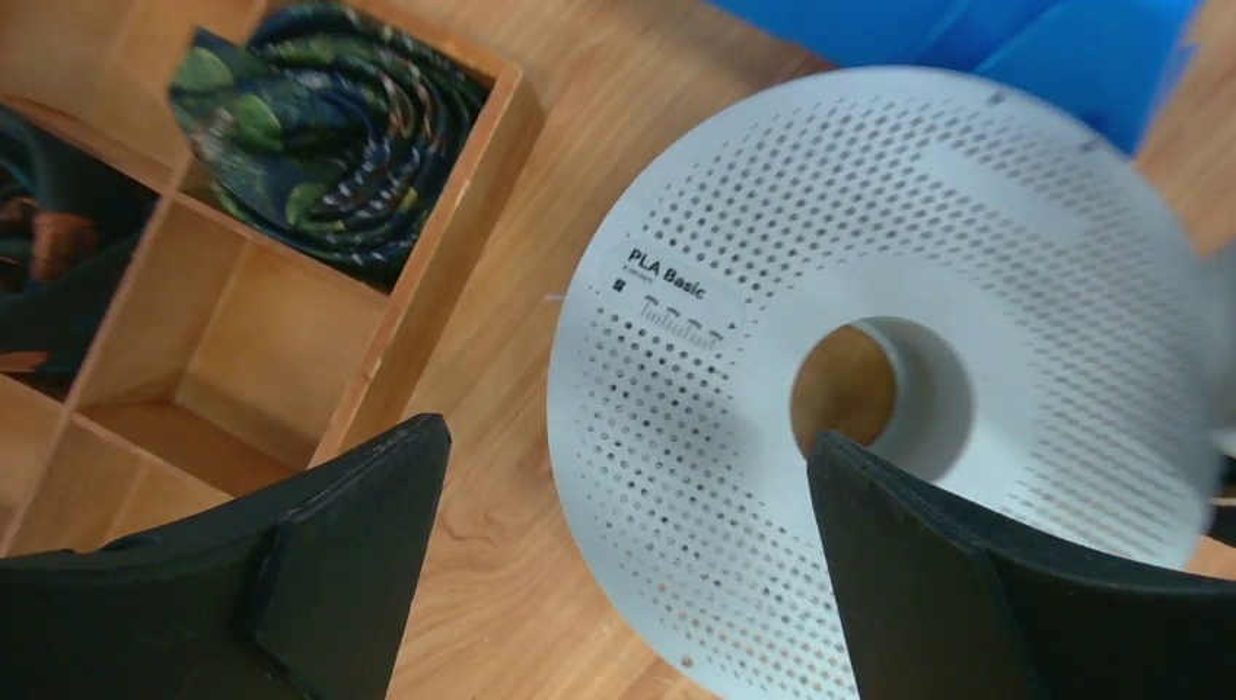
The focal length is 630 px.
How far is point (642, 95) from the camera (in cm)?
25.0
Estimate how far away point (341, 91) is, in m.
0.194
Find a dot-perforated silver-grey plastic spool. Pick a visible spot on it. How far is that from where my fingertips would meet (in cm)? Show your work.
Where the fingertips would meet: pixel (626, 434), depth: about 14.9 cm
Dot-perforated silver-grey plastic spool: pixel (889, 200), depth: about 18.5 cm
Forward = object depth - fingertip depth = 18.5 - 14.9 = 3.6 cm
Right of the fingertips: about 7.8 cm
Down from the fingertips: about -6.4 cm
Total distance = sqrt(forward^2 + right^2 + down^2) = sqrt(3.6^2 + 7.8^2 + (-6.4)^2) = 10.7 cm
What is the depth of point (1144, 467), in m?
0.183
